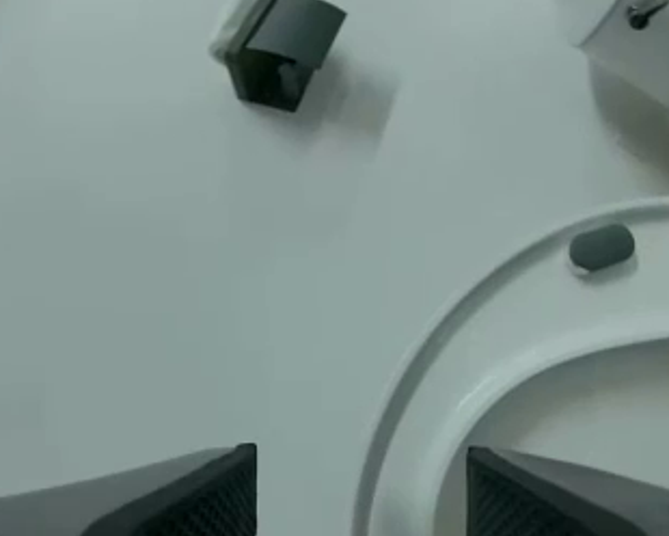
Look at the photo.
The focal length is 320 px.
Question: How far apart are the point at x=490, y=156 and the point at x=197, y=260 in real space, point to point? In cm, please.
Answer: About 51.6 centimetres, straight-line.

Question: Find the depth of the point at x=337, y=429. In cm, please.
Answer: 44.1 centimetres or so.

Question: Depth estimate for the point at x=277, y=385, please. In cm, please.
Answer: Approximately 45.3 centimetres.

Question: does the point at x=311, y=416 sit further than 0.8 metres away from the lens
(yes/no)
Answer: No

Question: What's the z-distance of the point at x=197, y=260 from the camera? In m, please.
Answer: The depth is 0.484 metres.

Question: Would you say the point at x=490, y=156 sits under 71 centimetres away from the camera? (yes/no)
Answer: Yes

